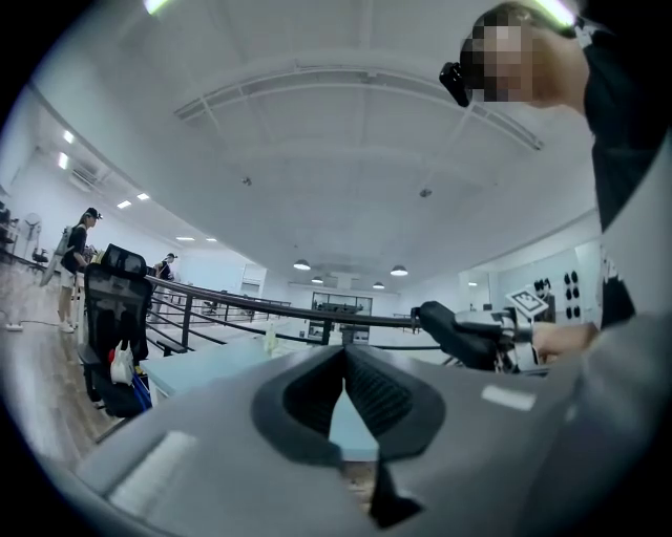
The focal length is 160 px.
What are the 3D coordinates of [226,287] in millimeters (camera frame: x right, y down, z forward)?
(-4394, 770, 5383)

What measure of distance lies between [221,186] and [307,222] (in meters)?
2.51

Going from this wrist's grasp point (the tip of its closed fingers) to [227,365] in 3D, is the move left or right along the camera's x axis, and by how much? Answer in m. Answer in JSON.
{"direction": "left", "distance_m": 0.498}

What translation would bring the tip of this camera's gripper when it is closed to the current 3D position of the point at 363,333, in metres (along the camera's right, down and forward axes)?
(1.391, 3.688, 8.576)

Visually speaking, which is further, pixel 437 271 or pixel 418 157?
pixel 437 271

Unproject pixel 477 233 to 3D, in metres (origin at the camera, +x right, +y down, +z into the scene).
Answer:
(3.257, -0.826, 3.019)

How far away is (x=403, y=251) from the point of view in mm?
5454

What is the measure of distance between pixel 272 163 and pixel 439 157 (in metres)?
3.12

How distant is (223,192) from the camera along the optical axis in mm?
2762

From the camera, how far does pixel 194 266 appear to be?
17.163 ft

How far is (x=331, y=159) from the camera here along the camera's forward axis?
102.99 inches

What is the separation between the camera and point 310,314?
117.7 centimetres

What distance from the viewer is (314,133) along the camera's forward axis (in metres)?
2.12

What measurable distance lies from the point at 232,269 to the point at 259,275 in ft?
3.88

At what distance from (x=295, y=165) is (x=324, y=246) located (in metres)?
3.48

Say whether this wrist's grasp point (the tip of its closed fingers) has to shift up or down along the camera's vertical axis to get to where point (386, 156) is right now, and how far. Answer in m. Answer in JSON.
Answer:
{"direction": "up", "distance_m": 2.032}

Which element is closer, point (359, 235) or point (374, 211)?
point (374, 211)

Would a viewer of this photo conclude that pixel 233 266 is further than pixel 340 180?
Yes

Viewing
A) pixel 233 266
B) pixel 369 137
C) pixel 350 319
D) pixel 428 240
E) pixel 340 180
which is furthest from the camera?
pixel 233 266

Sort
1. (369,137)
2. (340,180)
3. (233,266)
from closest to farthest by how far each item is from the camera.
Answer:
(369,137), (340,180), (233,266)

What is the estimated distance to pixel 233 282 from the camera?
552.8 centimetres

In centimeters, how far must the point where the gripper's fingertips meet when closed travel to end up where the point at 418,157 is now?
327.3

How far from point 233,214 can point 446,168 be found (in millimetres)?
4661

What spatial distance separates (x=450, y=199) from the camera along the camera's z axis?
3000mm

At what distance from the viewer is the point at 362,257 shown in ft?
21.06

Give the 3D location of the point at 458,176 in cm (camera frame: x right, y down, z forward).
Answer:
(231.7, -179.1, 241.4)

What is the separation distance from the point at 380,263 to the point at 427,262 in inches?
79.87
